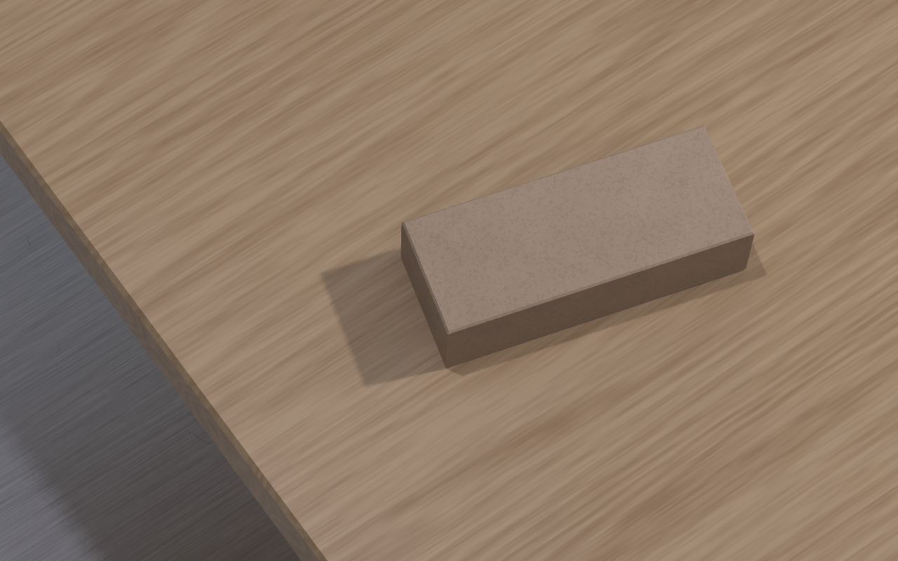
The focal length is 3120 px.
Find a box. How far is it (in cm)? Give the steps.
Pixel: (575, 245)
Edge pixels: (417, 297), (734, 192)
Size in the image = √((734 − 417)² + (297 − 192)²) = 334 px
Physical size ≈ 12.3 cm
Distance = focal length × physical size / size in the image = 3120 × 12.3 / 334 = 114.9 cm
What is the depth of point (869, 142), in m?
1.187
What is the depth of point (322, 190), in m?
1.173
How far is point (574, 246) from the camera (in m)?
1.131
